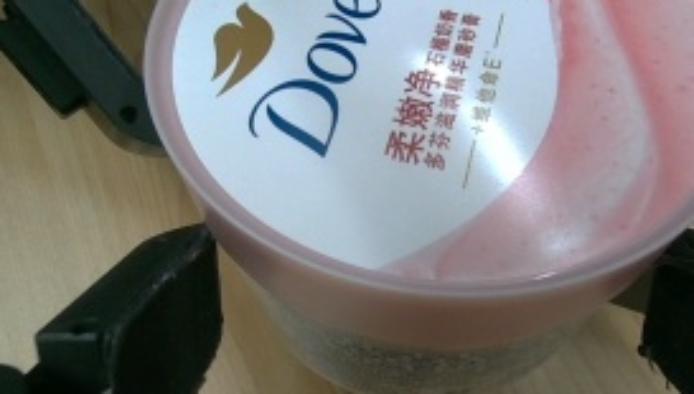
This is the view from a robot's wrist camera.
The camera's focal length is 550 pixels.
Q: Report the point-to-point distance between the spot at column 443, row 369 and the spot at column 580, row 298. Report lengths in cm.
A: 2.6
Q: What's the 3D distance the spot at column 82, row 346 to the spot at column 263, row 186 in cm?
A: 2.7
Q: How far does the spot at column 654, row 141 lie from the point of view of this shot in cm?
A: 7.0
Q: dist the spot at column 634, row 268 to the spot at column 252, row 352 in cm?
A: 13.4
